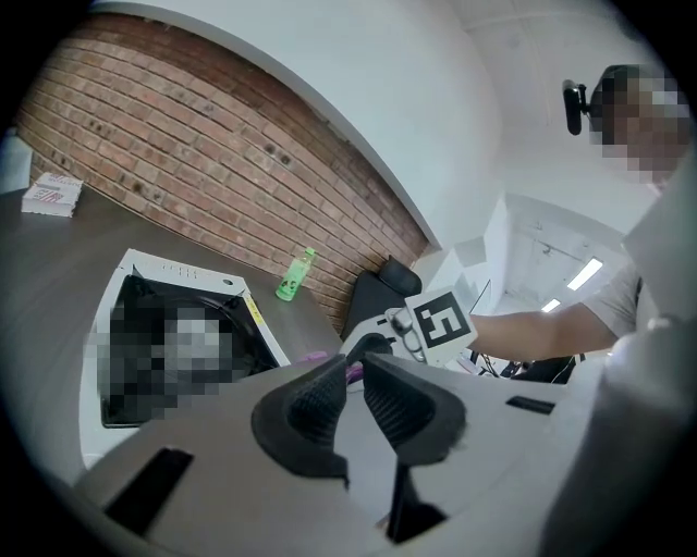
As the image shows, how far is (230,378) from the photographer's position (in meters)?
0.149

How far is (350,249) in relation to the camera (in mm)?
870

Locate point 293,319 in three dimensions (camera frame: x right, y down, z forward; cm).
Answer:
(-18.6, 14.1, 50.5)

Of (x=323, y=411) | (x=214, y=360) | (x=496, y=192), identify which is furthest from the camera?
(x=496, y=192)

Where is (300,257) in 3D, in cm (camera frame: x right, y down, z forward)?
(-18.2, -6.5, 56.8)

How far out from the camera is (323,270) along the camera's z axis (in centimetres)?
84.0

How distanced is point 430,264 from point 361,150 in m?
0.883

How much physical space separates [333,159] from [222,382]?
795 mm

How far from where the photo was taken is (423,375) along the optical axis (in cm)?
7.1

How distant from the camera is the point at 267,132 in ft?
1.487

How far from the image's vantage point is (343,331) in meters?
0.852

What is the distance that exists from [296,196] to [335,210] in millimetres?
192

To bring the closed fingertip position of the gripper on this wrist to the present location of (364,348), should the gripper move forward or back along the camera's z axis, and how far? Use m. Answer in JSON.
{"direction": "forward", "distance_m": 0.127}

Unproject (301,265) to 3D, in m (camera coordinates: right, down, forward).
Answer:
(-0.175, -0.034, 0.560)

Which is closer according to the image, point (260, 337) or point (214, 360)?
point (214, 360)

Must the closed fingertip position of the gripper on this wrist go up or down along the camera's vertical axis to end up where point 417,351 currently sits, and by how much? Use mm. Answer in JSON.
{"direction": "down", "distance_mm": 42}

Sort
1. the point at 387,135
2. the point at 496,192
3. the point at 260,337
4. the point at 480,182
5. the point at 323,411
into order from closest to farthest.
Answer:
the point at 323,411 < the point at 260,337 < the point at 387,135 < the point at 496,192 < the point at 480,182

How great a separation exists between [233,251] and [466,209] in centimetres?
146.4

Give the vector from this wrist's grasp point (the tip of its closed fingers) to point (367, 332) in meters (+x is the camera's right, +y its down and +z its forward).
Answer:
(0.016, 0.030, 0.123)

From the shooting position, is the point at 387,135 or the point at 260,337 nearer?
the point at 260,337

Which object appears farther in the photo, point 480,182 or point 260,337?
point 480,182

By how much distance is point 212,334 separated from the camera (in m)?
0.182

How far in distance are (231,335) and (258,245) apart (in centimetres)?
51.6

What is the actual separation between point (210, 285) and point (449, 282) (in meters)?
1.468

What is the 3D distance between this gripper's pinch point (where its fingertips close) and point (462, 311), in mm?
124

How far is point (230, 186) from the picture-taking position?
18.81 inches

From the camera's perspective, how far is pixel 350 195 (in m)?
0.738
